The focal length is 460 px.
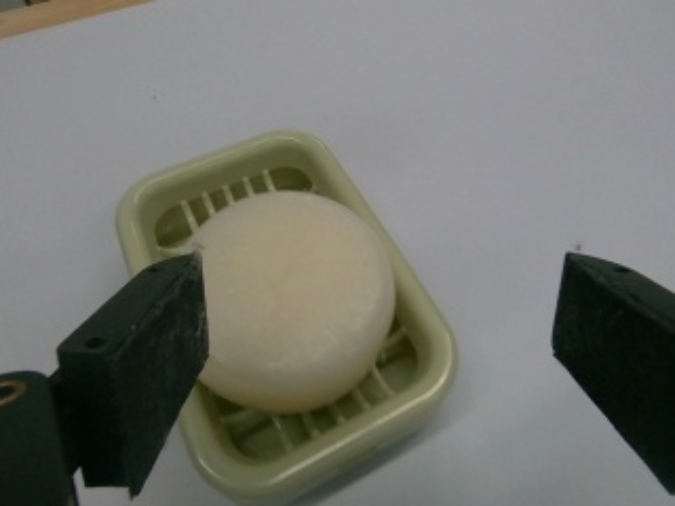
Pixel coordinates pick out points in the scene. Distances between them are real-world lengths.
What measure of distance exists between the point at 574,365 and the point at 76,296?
0.178 meters

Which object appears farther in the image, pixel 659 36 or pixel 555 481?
pixel 659 36

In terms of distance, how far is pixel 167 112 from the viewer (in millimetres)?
236

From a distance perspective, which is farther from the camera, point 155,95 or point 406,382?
point 155,95

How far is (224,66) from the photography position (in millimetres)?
256

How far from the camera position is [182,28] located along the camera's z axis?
0.274 meters

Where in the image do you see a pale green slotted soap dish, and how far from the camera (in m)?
(433, 348), 0.141 m

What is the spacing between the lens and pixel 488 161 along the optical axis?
22.1 centimetres

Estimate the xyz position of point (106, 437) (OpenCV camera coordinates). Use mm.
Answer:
(-34, 27, 66)

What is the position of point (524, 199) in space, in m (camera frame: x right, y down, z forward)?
(0.085, -0.025, 0.209)

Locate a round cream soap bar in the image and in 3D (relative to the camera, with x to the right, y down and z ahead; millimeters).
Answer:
(290,294), at (-14, 12, 132)

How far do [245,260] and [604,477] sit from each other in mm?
136

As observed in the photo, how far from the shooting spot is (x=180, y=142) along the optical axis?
22.6 centimetres

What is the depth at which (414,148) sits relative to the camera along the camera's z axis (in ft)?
0.739

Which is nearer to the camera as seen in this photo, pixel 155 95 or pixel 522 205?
pixel 522 205

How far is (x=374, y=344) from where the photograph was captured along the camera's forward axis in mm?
131

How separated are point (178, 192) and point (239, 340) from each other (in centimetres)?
7.8

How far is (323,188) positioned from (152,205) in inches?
2.58

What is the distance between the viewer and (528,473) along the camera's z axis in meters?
0.151
